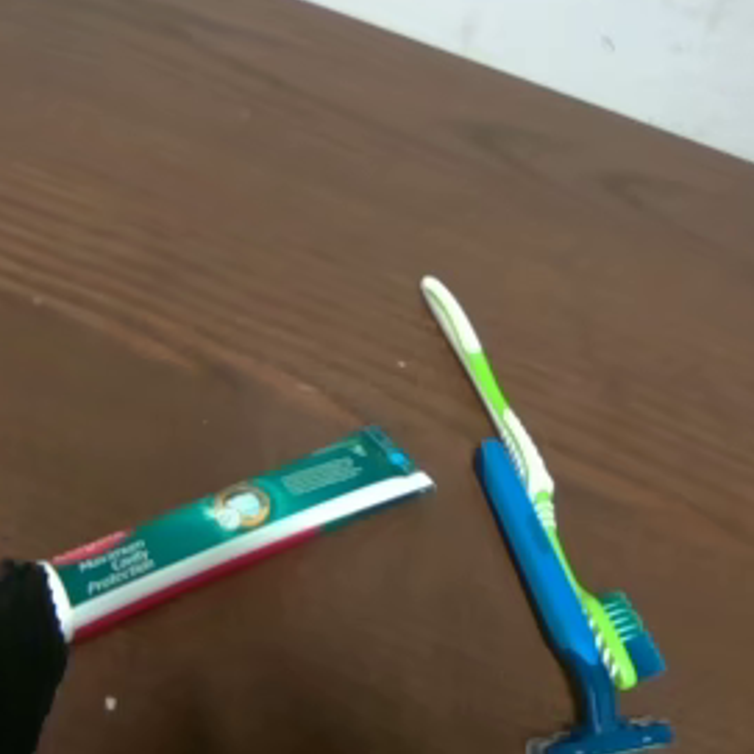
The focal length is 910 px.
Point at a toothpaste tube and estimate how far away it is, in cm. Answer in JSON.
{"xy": [146, 563], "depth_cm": 23.6}
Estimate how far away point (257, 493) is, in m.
0.27
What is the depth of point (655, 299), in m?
0.45
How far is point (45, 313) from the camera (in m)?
0.32
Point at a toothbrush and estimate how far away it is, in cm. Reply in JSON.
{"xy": [621, 641], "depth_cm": 27.2}
